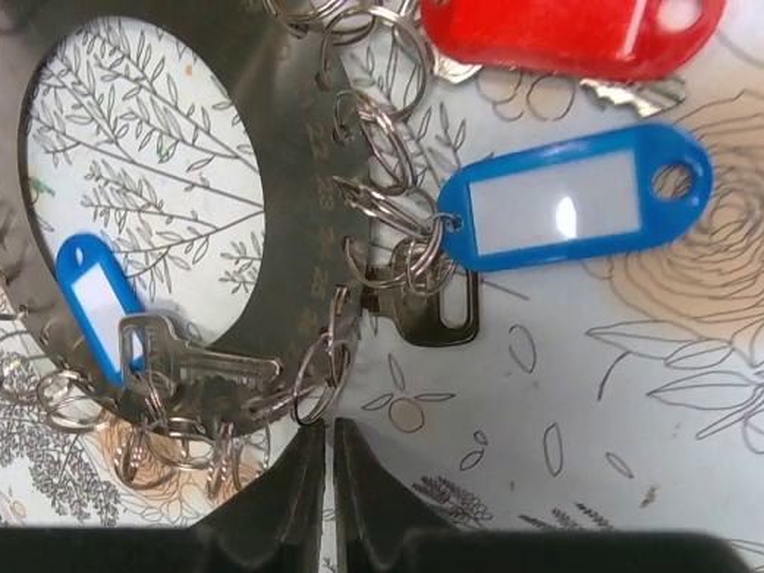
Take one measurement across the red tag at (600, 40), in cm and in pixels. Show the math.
Actual size ≈ 4.5 cm
Endpoints: (433, 40), (707, 40)
Size in the image = 707 - 433 = 274 px
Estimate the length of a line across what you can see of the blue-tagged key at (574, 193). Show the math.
Actual size ≈ 2.2 cm
Endpoints: (563, 143), (588, 257)
Size in the image = √((588 - 563)² + (257 - 143)²) = 117 px
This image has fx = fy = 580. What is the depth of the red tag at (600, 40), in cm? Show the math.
Distance from the camera = focal length × actual size / size in the image = 580 × 4.5 / 274 = 9.5 cm
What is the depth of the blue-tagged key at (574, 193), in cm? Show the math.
Distance from the camera = focal length × actual size / size in the image = 580 × 2.2 / 117 = 10.9 cm
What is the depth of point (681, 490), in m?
0.12
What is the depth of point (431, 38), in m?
0.11
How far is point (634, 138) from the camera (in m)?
0.10
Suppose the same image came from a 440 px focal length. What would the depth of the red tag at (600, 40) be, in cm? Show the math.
Distance from the camera = focal length × actual size / size in the image = 440 × 4.5 / 274 = 7.2 cm
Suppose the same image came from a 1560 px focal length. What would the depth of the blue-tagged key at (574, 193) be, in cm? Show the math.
Distance from the camera = focal length × actual size / size in the image = 1560 × 2.2 / 117 = 29.3 cm
